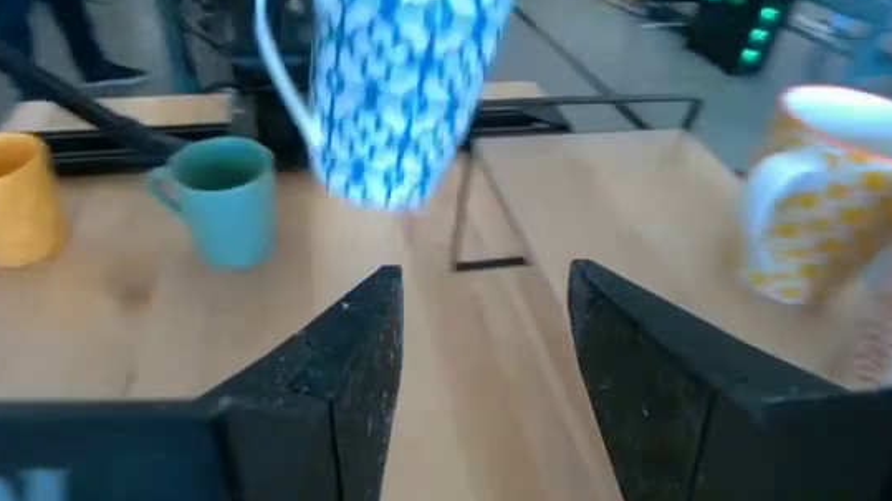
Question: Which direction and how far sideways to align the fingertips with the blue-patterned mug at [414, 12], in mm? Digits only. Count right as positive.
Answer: -17

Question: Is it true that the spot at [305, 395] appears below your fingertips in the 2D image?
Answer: yes

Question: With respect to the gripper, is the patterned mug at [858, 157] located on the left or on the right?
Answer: right

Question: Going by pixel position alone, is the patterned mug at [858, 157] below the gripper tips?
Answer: no

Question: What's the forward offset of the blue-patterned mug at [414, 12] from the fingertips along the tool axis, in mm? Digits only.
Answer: 126

